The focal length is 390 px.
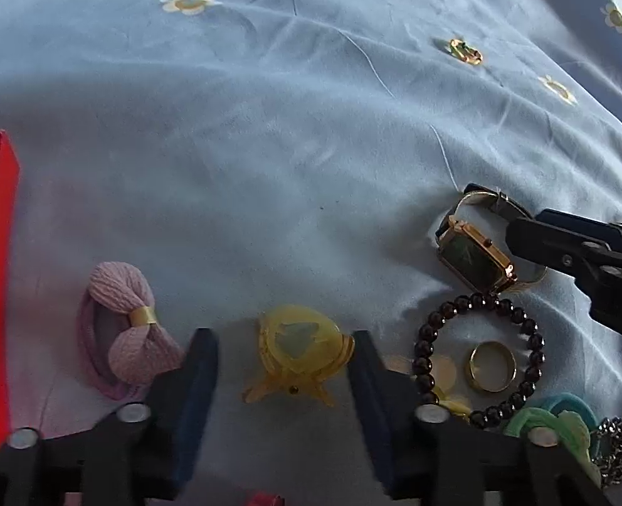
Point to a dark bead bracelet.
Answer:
(537, 343)

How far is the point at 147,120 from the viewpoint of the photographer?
0.179m

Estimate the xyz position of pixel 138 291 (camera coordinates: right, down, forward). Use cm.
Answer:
(-6.1, 1.4, 12.7)

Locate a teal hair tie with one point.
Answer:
(559, 423)

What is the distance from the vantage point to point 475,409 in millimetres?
133

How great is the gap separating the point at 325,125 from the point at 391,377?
0.137 metres

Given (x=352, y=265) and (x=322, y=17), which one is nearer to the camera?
(x=352, y=265)

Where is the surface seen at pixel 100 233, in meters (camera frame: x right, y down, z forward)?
(-0.091, -0.008, 0.151)

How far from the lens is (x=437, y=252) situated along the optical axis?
17.1 centimetres

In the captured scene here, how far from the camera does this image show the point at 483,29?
1.078 feet

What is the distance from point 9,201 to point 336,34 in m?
0.223

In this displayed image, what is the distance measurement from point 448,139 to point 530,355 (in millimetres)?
121

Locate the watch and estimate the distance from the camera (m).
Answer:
[474, 255], 0.158 m

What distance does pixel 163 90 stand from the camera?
186mm

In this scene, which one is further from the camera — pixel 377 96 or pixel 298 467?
pixel 377 96

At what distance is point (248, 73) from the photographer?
198 mm

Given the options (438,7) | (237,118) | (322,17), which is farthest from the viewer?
(438,7)

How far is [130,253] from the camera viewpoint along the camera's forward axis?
148mm

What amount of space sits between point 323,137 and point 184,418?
0.150 m

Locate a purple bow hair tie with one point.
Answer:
(128,337)

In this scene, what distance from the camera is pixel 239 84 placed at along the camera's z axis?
0.630 ft
